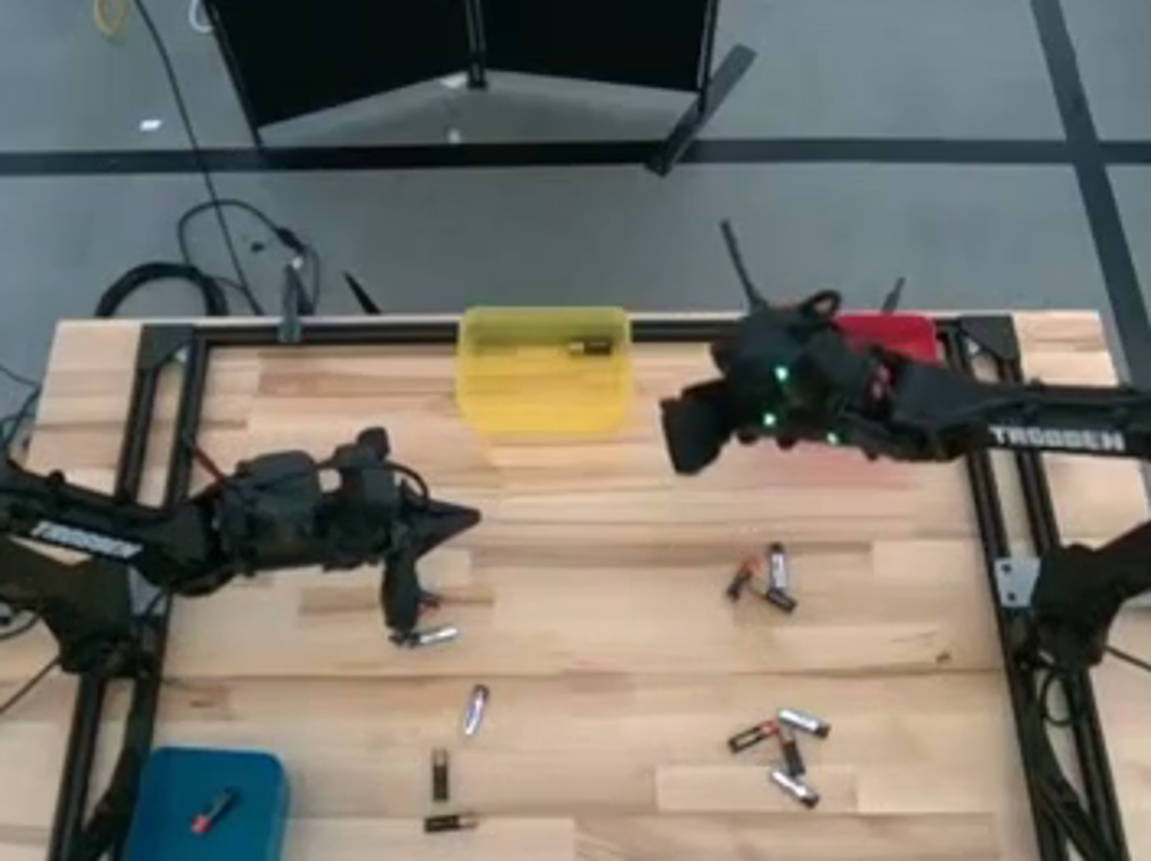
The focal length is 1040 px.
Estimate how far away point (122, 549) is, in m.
0.812
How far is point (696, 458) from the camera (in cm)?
88.5
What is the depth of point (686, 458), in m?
0.887
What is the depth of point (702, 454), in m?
0.888
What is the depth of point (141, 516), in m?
0.823
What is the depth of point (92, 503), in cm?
78.4
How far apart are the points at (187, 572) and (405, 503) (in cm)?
19.5
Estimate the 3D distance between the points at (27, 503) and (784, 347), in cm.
56.2
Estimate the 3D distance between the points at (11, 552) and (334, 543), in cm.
25.0
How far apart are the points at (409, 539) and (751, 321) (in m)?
0.352
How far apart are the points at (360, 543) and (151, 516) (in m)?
0.170
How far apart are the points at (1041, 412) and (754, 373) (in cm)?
23.5
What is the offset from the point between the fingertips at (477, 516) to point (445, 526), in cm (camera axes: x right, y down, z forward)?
-2.7, 0.8, -2.8
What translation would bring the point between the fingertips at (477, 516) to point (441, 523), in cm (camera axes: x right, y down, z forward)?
-3.0, 0.5, -2.7
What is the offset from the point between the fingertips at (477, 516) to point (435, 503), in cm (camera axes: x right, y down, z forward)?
-3.7, -1.2, -1.7
